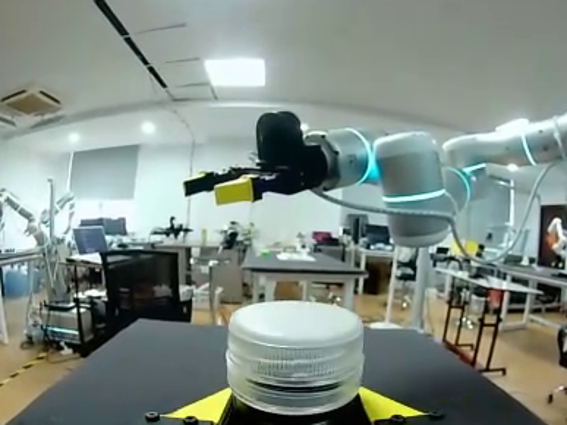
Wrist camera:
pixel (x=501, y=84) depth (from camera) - 92.2 in
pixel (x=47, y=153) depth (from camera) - 165.7 in
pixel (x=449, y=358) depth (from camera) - 19.0 in
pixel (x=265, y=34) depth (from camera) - 88.7 in
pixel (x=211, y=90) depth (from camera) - 131.7 in
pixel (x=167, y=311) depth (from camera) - 60.1 in
